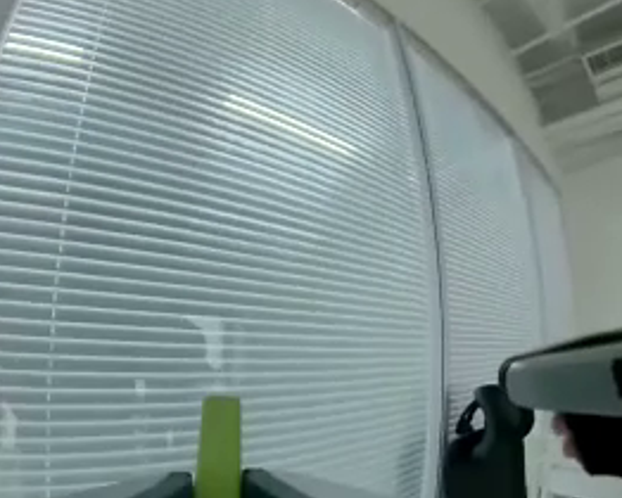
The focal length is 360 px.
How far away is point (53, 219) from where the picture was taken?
407 mm

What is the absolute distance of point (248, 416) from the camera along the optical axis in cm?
53.9

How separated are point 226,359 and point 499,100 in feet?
7.13

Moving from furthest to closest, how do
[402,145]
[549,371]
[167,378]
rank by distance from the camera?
1. [402,145]
2. [167,378]
3. [549,371]

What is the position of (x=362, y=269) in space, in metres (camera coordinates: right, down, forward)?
(0.114, 0.044, 0.815)

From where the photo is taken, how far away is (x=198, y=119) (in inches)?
24.10

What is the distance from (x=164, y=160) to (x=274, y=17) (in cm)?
54.3

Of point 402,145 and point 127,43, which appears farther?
point 402,145

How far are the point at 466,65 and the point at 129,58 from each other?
172.6cm

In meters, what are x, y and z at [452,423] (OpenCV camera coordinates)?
(0.418, 0.472, 0.939)

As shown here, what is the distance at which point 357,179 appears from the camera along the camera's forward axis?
877mm

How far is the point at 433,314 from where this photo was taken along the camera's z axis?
982mm

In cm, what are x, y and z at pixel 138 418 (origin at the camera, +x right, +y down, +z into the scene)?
(-23.4, 23.6, 42.0)

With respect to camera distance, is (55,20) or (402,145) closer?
(55,20)

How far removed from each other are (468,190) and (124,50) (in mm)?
1188

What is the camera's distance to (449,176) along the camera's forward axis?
1.24 m

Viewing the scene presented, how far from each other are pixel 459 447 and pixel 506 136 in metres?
1.73

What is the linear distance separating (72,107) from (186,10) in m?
0.36

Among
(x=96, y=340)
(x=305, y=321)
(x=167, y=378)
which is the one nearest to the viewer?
(x=96, y=340)

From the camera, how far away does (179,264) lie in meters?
0.52

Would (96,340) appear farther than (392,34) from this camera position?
No

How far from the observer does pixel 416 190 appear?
1.06 m

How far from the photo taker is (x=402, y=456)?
2.649 feet
